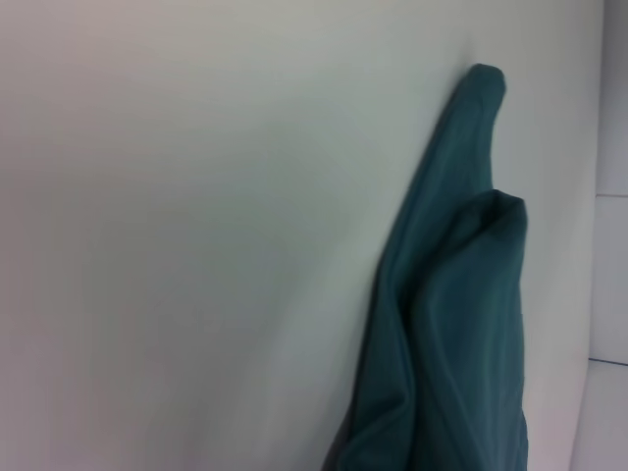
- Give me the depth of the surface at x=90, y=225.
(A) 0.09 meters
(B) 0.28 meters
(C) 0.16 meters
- (A) 0.09 meters
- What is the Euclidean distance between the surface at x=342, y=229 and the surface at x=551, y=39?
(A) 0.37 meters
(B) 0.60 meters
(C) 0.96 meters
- (A) 0.37 meters
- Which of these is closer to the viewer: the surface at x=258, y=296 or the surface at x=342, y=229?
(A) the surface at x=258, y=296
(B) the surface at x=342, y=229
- (A) the surface at x=258, y=296
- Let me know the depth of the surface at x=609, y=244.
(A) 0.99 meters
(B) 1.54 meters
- (A) 0.99 meters
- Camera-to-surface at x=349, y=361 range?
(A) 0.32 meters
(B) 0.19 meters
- (B) 0.19 meters
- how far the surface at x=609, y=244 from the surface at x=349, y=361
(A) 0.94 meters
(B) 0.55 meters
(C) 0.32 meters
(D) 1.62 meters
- (A) 0.94 meters
